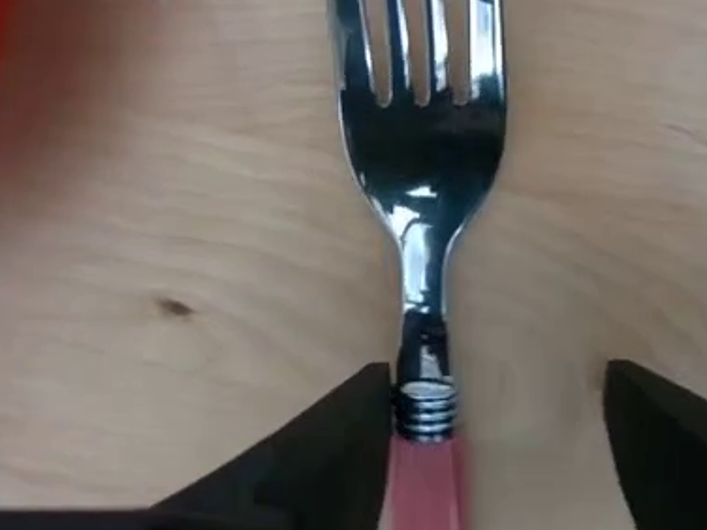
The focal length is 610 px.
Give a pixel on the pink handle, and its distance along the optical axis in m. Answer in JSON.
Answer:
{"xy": [429, 523], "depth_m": 0.115}

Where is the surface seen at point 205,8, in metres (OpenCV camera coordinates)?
(-0.023, -0.042, 0.104)

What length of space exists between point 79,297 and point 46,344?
1.4 centimetres

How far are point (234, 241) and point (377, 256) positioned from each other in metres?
0.026

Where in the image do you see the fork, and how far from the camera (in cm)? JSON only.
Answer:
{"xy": [424, 164], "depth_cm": 9.9}

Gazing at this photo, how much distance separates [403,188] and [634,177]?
1.49 inches

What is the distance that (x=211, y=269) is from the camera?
11.6 cm

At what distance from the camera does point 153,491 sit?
132 millimetres

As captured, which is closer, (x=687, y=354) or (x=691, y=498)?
(x=691, y=498)

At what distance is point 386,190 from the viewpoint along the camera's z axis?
102 mm

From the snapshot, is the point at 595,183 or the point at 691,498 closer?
the point at 691,498

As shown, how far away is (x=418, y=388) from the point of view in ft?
0.349

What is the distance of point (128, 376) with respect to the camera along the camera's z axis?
0.414 ft

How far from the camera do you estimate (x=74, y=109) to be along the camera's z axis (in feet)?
0.374

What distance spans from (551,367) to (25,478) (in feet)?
0.373

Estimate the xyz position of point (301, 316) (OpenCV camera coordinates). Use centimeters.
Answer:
(-0.9, 1.0, 11.4)

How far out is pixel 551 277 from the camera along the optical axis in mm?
101

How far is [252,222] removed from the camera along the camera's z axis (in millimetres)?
112

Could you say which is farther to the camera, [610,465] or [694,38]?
[610,465]
